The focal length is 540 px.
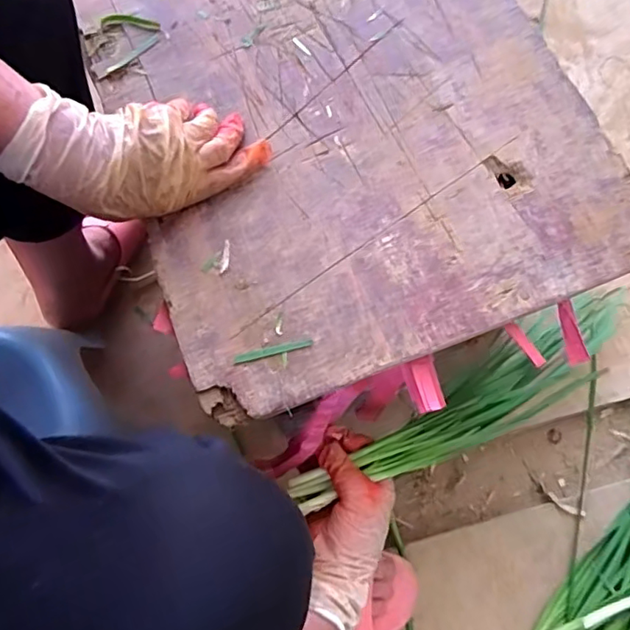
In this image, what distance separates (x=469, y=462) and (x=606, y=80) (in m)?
0.614

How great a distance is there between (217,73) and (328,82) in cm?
10.4

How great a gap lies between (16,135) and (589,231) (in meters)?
0.429

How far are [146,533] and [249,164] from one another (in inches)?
12.12

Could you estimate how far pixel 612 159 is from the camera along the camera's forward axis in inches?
18.06

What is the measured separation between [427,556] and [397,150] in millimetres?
467

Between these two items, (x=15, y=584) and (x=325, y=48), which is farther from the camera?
(x=325, y=48)

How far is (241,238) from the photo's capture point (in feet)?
1.466

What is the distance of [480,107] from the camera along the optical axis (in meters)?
0.472

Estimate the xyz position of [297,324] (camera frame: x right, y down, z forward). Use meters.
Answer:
(-0.013, 0.006, 0.428)

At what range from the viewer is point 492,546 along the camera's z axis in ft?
2.125

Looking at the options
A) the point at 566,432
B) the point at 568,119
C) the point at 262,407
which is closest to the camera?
the point at 262,407

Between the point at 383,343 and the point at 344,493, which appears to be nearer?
the point at 383,343

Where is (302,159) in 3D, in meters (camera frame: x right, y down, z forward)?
(-0.010, -0.137, 0.465)

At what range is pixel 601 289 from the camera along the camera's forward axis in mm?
724

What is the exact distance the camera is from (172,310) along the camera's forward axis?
430mm

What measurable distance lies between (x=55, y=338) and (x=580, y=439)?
64.4cm

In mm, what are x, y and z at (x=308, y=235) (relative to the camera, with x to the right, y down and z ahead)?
(-5, -67, 445)

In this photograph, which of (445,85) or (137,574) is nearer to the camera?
(137,574)

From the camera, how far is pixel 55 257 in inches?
25.27

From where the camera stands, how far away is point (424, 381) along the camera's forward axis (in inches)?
16.87

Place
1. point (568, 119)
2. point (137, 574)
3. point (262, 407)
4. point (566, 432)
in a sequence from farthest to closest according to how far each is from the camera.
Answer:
1. point (566, 432)
2. point (568, 119)
3. point (262, 407)
4. point (137, 574)

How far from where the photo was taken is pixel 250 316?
0.429 metres
